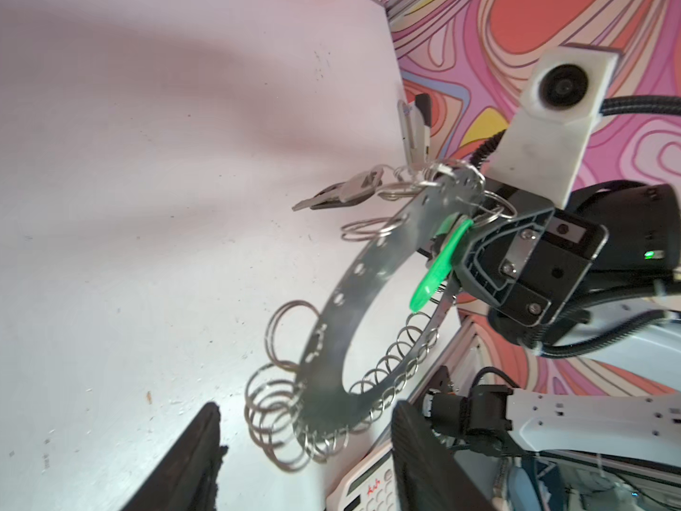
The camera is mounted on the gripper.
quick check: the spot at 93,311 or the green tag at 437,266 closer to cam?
The green tag at 437,266 is nearer the lens.

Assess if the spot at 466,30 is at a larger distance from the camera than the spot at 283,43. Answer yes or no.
yes

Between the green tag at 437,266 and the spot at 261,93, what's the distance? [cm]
I get 34.8cm.

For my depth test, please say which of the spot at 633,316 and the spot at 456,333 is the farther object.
the spot at 456,333

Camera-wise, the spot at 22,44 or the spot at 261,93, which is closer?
Pretty sure it's the spot at 22,44.

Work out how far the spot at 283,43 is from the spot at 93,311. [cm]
roughly 40.1cm

